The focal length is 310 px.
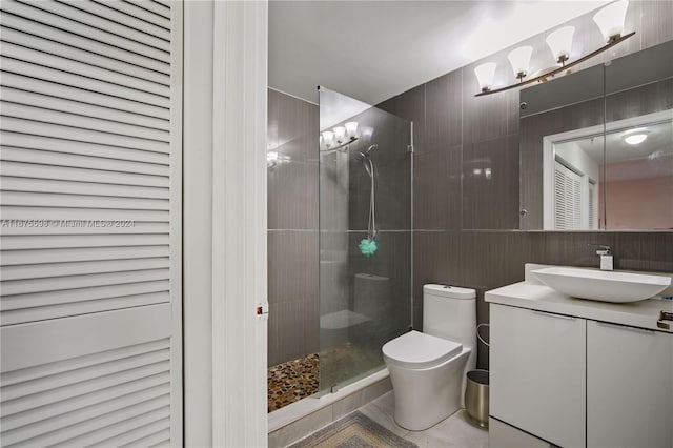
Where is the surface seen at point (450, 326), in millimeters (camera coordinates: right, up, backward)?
(811, -729, -2197)

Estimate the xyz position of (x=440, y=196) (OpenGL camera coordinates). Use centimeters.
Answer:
(83, 22, -246)

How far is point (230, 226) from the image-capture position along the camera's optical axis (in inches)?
31.0

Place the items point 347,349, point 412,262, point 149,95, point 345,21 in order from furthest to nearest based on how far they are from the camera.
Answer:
1. point 412,262
2. point 347,349
3. point 345,21
4. point 149,95

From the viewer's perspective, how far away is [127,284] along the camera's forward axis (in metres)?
0.67

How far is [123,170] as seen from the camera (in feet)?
2.20

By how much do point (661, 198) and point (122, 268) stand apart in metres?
2.20

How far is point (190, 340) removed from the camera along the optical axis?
0.75m

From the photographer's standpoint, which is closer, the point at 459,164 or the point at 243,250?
the point at 243,250

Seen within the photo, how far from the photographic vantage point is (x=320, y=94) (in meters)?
1.94

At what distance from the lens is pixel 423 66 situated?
91.0 inches

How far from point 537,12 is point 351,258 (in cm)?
184

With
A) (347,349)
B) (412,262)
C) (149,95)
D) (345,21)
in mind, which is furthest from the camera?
(412,262)

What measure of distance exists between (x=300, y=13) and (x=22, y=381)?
1.88 metres

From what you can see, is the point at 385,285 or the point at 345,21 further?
the point at 385,285

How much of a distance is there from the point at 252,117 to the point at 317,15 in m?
1.26

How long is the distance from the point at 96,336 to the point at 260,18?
0.87 metres

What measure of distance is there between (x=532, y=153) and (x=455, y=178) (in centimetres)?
54

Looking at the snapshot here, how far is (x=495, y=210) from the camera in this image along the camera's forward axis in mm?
2127

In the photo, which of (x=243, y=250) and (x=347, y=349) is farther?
(x=347, y=349)

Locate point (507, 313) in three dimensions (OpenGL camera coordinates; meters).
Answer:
(0.88, -0.46, -1.59)

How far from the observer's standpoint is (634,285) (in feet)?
4.12

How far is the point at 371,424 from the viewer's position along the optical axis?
1.94m
